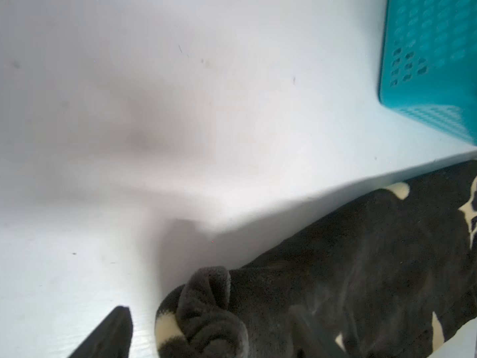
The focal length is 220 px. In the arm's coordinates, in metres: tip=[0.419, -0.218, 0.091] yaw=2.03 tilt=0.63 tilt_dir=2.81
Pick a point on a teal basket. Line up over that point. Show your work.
Teal basket: pixel (456, 64)
Where the gripper would land: (166, 261)
Offset right in the picture ≈ 0.235 m
Offset up in the picture ≈ 0.147 m
Picture right, in the arm's axes = (cos(yaw), sin(yaw)) = (cos(2.03), sin(2.03)) = (-0.443, 0.896)
Picture up, in the arm's axes = (-sin(yaw), cos(yaw)) = (-0.896, -0.443)
Move = offset right × picture right + offset up × picture up = 0.235 × (-0.443, 0.896) + 0.147 × (-0.896, -0.443) = (-0.236, 0.145) m
Goal = tip + move = (0.419, -0.218) + (-0.236, 0.145) = (0.183, -0.073) m
Length of the move = √((-0.236)² + 0.145²) = 0.277 m
Lined up already (within 0.02 m)? 0.277 ≥ 0.02, so no
